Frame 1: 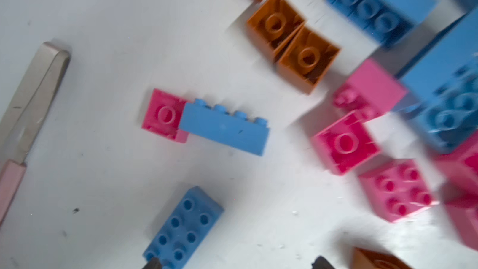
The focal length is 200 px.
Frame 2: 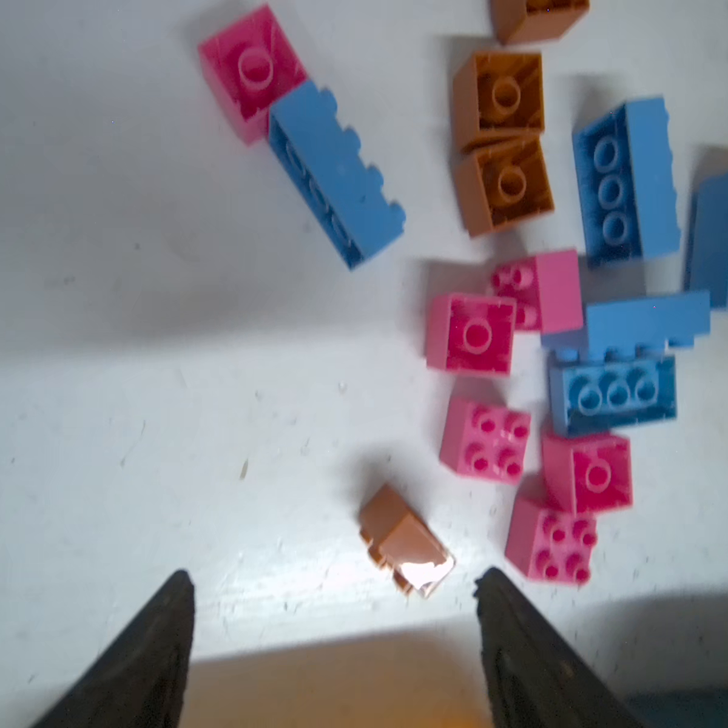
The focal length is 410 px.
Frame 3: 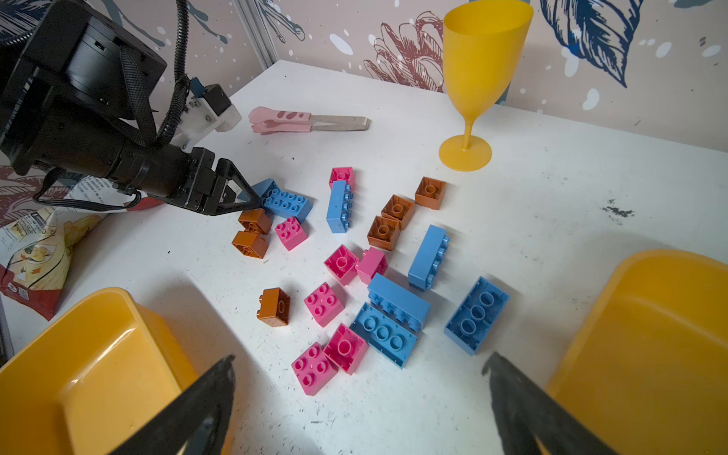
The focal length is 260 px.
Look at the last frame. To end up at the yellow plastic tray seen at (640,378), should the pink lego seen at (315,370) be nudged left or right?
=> right
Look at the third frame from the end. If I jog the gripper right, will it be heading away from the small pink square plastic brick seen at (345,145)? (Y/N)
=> N.
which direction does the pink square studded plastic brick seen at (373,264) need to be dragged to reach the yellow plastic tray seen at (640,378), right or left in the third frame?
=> right
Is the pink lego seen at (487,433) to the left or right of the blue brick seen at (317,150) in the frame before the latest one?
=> right
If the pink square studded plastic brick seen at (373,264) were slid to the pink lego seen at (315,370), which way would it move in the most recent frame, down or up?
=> down
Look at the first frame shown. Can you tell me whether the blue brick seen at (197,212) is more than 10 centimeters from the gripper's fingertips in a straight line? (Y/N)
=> N.
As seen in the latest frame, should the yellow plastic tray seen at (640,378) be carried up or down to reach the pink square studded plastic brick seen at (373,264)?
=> up
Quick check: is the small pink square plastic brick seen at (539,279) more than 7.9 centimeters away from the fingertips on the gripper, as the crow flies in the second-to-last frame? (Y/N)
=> Y.
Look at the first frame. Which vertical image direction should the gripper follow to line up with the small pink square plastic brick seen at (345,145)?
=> up
